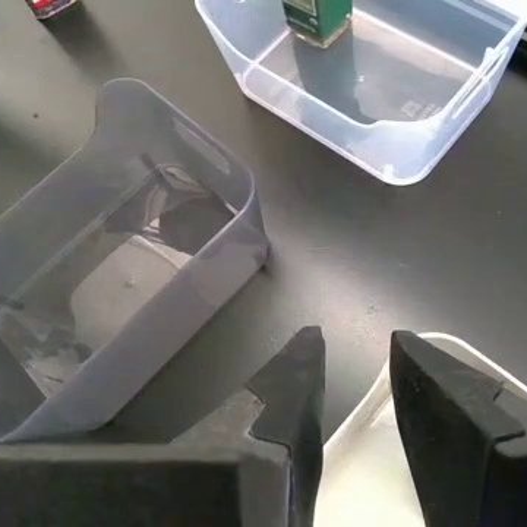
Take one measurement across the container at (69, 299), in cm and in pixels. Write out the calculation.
Actual span ≈ 14.3 cm
Opposite edges: (19, 200), (159, 369)
Span in the image = √((159 − 19)² + (369 − 200)²) = 219 px
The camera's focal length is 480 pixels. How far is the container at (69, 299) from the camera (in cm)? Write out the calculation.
Distance = focal length × actual span / span in the image = 480 × 14.3 / 219 = 31.3 cm
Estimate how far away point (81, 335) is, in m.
0.332
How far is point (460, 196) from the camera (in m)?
0.340
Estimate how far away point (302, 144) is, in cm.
37.3
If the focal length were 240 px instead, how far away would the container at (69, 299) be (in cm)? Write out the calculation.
Distance = focal length × actual span / span in the image = 240 × 14.3 / 219 = 15.7 cm
